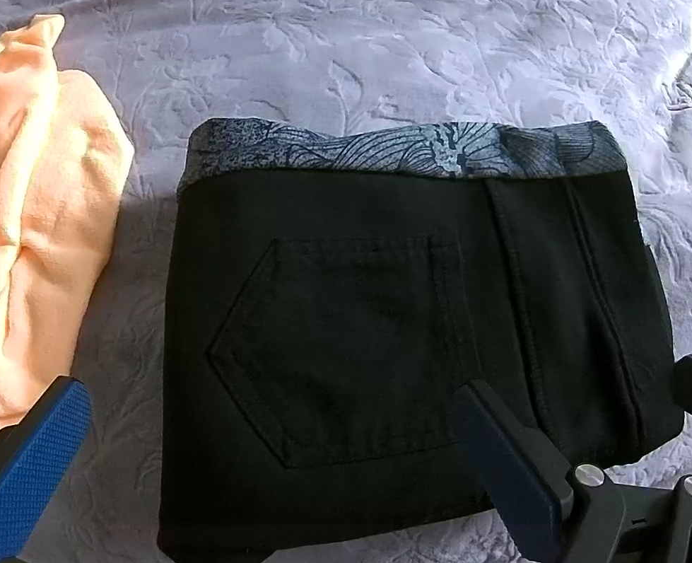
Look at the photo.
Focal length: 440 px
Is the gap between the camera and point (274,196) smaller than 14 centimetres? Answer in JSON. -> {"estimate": false}
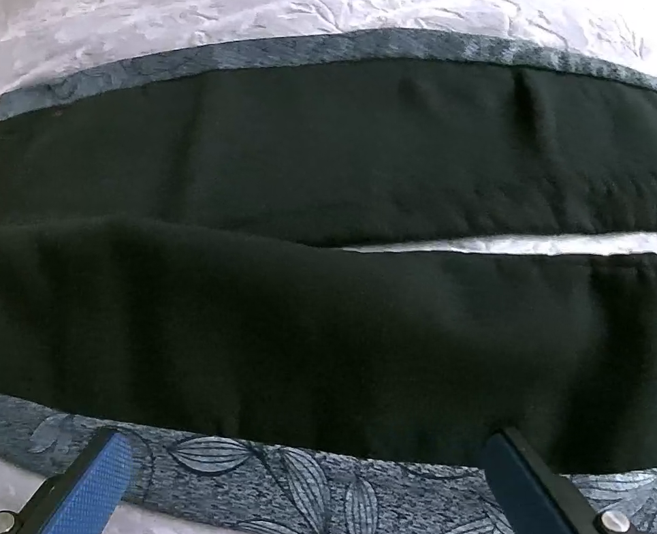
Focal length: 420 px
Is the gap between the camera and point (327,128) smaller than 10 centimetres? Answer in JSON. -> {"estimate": false}
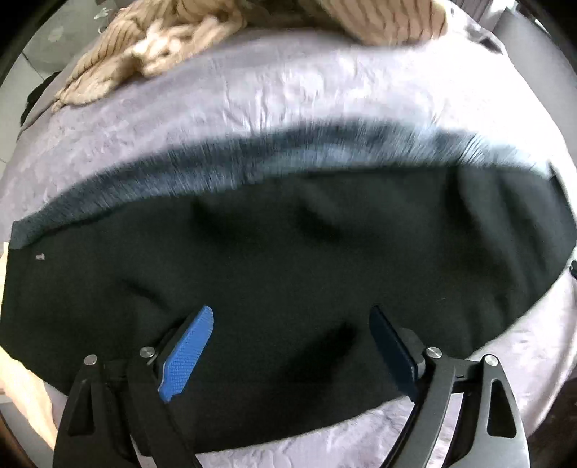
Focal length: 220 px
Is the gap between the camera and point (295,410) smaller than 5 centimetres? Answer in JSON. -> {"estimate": false}
